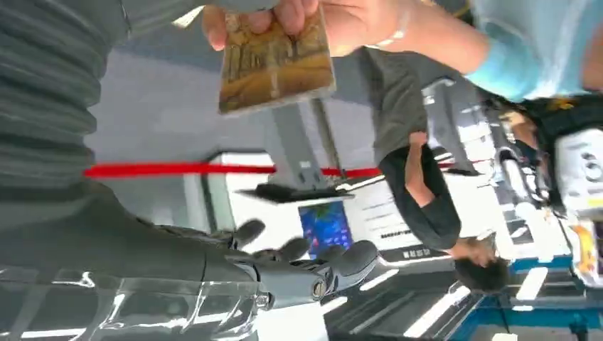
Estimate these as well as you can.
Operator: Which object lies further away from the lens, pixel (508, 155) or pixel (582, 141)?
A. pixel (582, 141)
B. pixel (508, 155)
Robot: B
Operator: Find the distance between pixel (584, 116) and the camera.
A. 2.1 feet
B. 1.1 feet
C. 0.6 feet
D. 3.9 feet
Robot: D
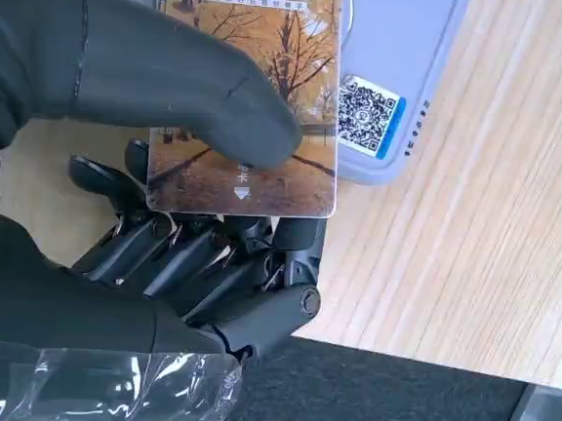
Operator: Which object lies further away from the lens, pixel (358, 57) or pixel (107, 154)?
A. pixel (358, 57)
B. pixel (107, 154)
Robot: B
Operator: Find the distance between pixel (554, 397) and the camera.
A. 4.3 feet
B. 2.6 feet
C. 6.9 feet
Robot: A
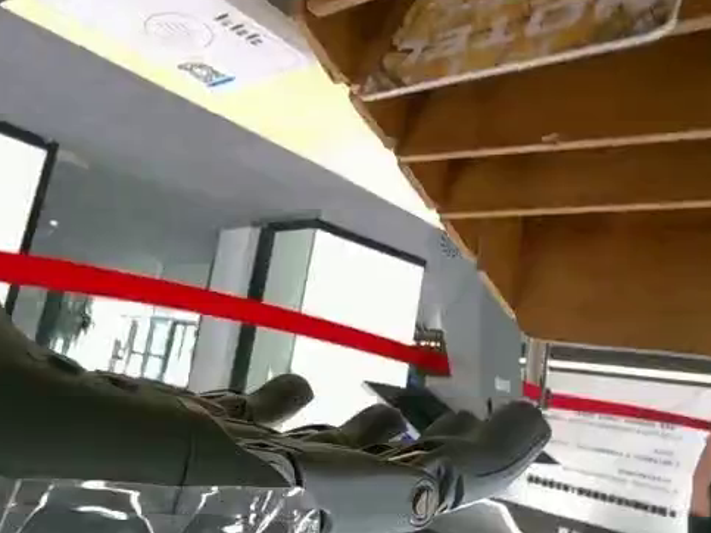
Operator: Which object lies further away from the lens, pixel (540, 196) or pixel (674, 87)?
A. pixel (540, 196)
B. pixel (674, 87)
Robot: A
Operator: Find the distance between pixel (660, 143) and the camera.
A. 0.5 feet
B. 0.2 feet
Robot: A
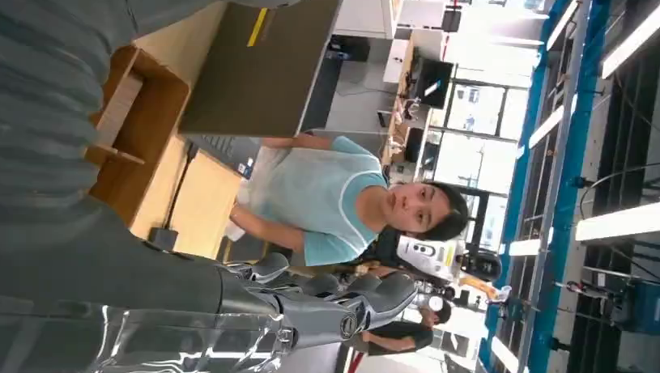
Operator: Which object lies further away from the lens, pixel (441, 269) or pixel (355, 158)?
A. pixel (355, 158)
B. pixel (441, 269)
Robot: B
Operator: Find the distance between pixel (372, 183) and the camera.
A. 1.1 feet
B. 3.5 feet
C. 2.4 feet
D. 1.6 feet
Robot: B
